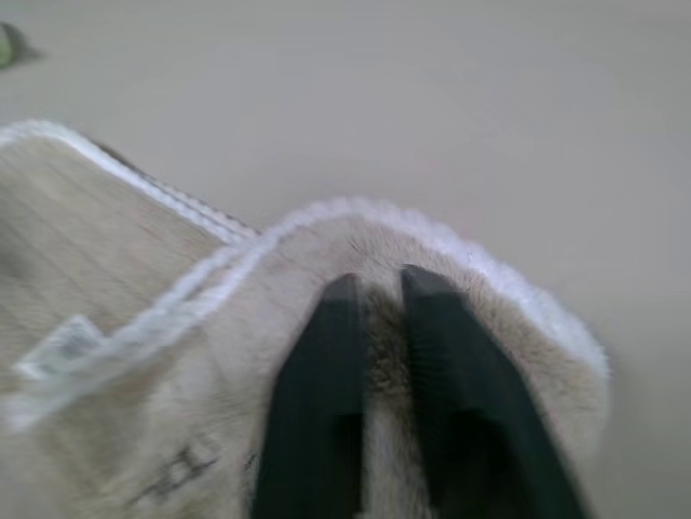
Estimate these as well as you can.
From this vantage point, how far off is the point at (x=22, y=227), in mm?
About 179 millimetres.

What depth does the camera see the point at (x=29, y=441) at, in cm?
About 11.3 centimetres.

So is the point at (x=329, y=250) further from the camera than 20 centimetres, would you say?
No.

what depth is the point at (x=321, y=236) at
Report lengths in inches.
About 4.7 inches.

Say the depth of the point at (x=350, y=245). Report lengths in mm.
About 113 millimetres.

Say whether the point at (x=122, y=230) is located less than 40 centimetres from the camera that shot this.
Yes.

